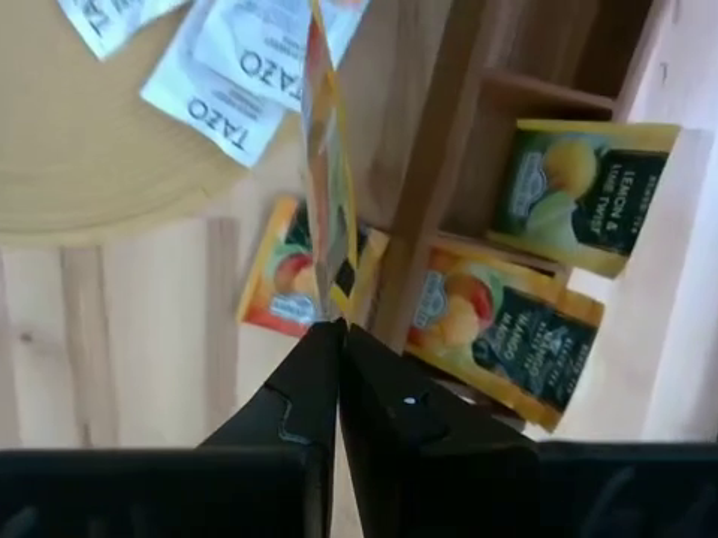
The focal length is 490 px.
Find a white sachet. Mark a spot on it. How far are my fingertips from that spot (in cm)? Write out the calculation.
Where the fingertips would meet: at (343, 352), depth ≈ 10.9 cm
White sachet: at (196, 96), depth ≈ 24.4 cm
Ahead = object depth - fingertip depth = 24.4 - 10.9 = 13.5 cm
Right of the fingertips ≈ -6.1 cm
Down from the fingertips ≈ -10.5 cm
Straight-line distance = sqrt(ahead^2 + right^2 + down^2) = sqrt(13.5^2 + (-6.1)^2 + (-10.5)^2) = 18.2 cm
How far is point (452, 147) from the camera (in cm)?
22.0
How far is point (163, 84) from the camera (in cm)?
24.3
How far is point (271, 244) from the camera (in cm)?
26.9
